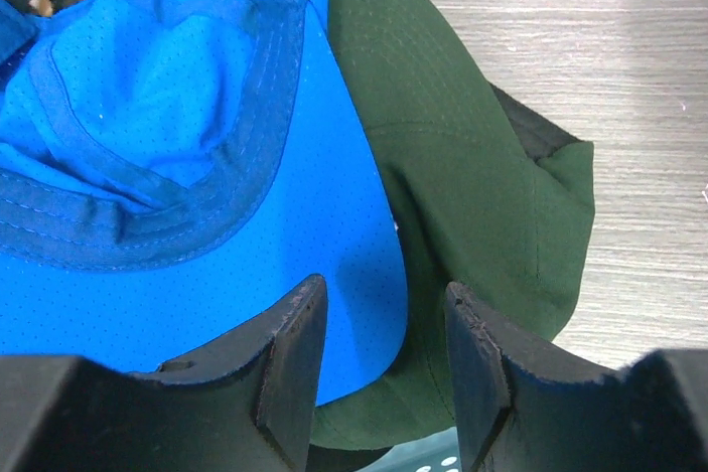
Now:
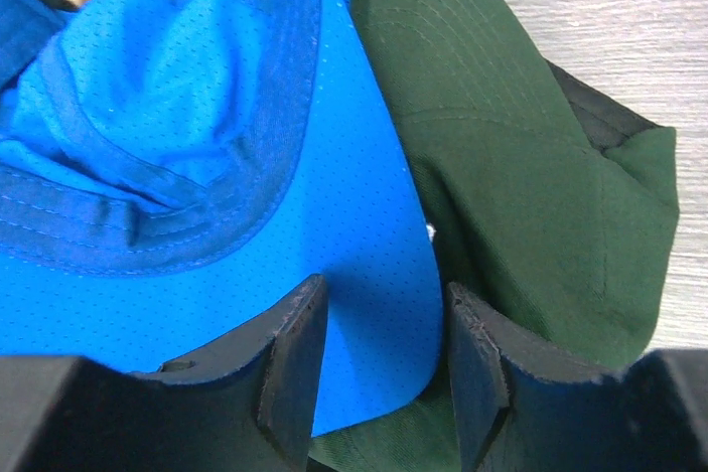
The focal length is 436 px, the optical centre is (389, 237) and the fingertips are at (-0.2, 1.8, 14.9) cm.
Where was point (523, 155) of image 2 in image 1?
[471, 163]
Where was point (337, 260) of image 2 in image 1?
[314, 253]
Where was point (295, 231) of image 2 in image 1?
[275, 228]
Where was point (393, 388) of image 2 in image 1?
[363, 366]
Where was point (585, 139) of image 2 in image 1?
[522, 150]
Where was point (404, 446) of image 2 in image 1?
[373, 417]
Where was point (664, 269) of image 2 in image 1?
[583, 257]
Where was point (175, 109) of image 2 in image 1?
[164, 117]
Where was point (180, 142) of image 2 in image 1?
[169, 147]
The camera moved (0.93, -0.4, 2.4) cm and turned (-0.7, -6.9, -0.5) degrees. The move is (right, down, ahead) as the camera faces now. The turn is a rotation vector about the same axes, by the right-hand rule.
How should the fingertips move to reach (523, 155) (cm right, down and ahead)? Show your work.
Same point in image 1: (471, 163)
Lens distortion: small
Without the rotation = (471, 163) rotated by (0.7, 6.9, 0.5) degrees = (528, 156)
Shift in x = 528 - 523 = 5 px, too small to triangulate
Depth by eye ≈ 14.1 cm
Right of the camera = (x - centre x) * depth / focal length = (523 - 389) * 14.1 / 436 = 4.3 cm
Down from the camera = (y - centre y) * depth / focal length = (155 - 237) * 14.1 / 436 = -2.7 cm
Offset = (right, down, depth) - fingertips = (4.3, -2.7, 14.1) - (-0.2, 1.8, 14.9) = (4.5, -4.5, -0.8) cm
If I closed now, would that point be between the fingertips? no
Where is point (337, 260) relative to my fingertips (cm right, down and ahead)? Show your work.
Same point in image 1: (314, 253)
Lens distortion: small
Without the rotation = (314, 253) rotated by (0.7, 6.9, 0.5) degrees = (367, 247)
Shift in x = 367 - 337 = 30 px
Pixels from centre = 367 - 389 = -22 px
Depth = (focal length * move right - pixels from centre * move ahead) / shift = (436 * 0.93 - (-22) * 2.4) / 30 = (405.48 - (-52.8)) / 30 = 458.28 / 30 = 15.3 cm
Right of the camera = (x - centre x) * depth / focal length = (337 - 389) * 15.3 / 436 = -1.8 cm
Down from the camera = (y - centre y) * depth / focal length = (260 - 237) * 15.3 / 436 = 0.8 cm
Offset = (right, down, depth) - fingertips = (-1.8, 0.8, 15.3) - (-0.2, 1.8, 14.9) = (-1.6, -1.0, 0.4) cm
If I closed now, would that point be between the fingertips? maybe
